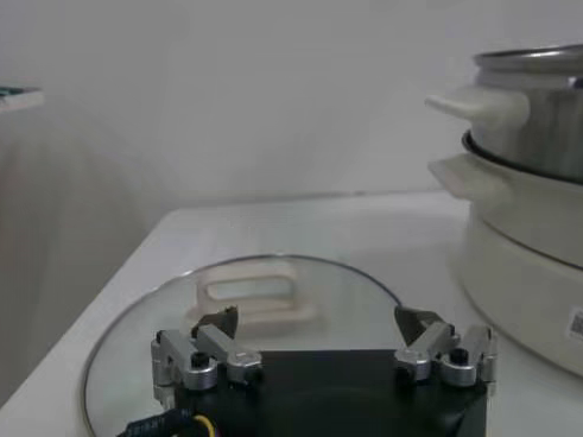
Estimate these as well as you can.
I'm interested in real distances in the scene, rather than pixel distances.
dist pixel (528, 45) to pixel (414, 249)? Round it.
36 cm
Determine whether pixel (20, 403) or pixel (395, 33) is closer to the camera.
pixel (20, 403)
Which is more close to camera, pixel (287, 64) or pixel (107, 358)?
pixel (107, 358)
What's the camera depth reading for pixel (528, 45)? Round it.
57 cm
